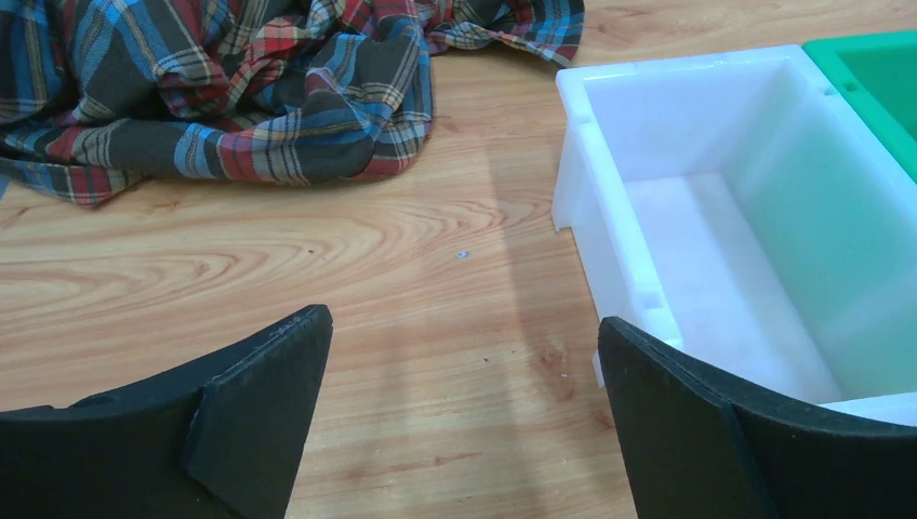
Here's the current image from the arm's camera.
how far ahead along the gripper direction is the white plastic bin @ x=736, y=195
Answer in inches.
5 inches

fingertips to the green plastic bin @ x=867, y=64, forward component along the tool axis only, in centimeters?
14 centimeters

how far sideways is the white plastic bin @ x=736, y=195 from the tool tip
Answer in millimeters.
Right 156 millimeters

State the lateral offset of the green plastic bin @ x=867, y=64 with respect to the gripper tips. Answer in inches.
Right 8 inches

